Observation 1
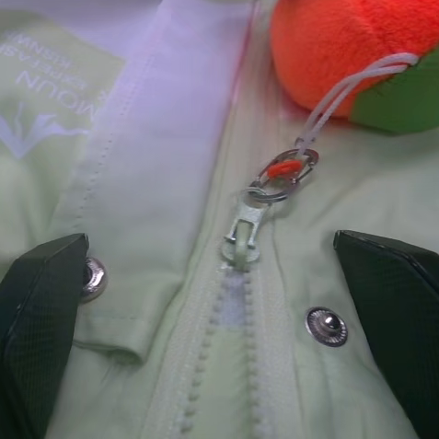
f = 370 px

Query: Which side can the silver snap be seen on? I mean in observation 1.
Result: right
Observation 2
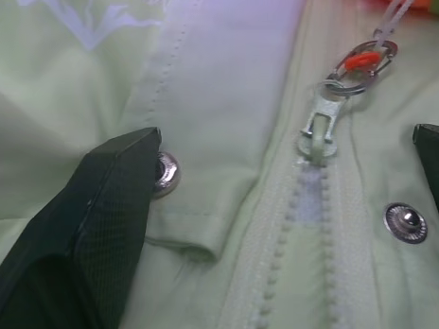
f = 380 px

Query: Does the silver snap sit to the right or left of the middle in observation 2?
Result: right
